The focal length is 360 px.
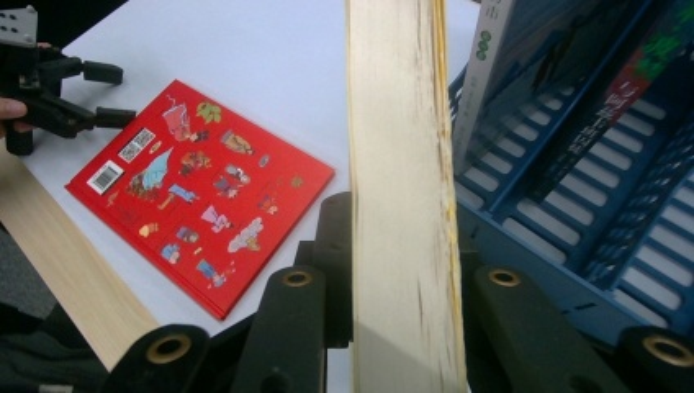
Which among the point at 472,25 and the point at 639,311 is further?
the point at 472,25

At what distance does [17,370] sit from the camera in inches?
15.64

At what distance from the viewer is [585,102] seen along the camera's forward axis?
0.243m

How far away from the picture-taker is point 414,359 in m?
0.066

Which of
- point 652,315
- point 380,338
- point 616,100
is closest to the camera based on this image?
point 380,338

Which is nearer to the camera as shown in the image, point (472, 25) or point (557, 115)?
point (557, 115)

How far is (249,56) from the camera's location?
1.472 ft

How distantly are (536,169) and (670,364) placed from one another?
292 mm

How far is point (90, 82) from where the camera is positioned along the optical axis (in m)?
0.468

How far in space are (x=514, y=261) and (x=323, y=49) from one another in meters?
0.330

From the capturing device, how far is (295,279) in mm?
74

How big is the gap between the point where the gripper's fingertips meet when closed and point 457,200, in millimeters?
148

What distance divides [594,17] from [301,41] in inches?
12.15

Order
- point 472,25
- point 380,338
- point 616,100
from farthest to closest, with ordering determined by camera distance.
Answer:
point 472,25, point 616,100, point 380,338

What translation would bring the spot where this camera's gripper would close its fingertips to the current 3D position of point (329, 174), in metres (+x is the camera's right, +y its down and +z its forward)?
(-0.025, -0.029, 0.243)

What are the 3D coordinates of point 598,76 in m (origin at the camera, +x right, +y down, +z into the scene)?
(0.173, -0.083, 0.242)

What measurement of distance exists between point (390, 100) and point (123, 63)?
529 millimetres

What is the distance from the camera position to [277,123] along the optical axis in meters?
0.401

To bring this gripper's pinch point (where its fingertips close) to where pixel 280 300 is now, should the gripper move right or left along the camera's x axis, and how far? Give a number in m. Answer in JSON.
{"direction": "left", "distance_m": 0.021}

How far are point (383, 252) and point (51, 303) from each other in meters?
1.330

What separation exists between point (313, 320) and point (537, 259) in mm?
211

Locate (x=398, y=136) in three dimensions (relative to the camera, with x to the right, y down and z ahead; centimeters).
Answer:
(1.1, -1.3, 7.4)

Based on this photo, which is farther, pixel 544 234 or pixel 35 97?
pixel 35 97

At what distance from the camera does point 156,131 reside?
40.4 centimetres

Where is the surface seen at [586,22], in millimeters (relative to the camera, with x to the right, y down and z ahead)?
(194, -141, 285)

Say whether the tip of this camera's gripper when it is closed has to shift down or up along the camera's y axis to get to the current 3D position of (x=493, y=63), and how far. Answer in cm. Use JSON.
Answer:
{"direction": "up", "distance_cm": 9.0}

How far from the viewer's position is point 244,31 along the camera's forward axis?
1.537ft
